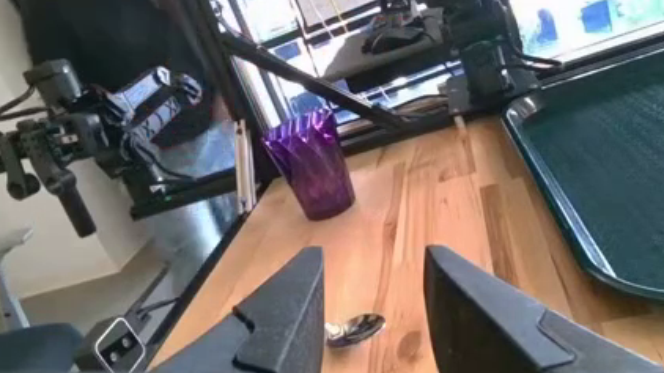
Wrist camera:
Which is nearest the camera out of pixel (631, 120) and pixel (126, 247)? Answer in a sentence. Pixel (631, 120) is the nearer one.
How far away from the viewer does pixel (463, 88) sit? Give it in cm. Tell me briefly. 77.1 centimeters from the camera.
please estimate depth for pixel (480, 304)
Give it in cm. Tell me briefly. Approximately 7.7 centimeters.
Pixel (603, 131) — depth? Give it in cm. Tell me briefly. About 54.7 centimeters.
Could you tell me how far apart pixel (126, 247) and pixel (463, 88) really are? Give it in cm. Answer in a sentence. I'd say 258.3 centimeters.
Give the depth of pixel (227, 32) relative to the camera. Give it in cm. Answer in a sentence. Pixel (227, 32) sits about 75.2 centimeters away.
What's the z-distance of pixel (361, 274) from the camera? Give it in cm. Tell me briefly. Depth: 47.6 centimeters.
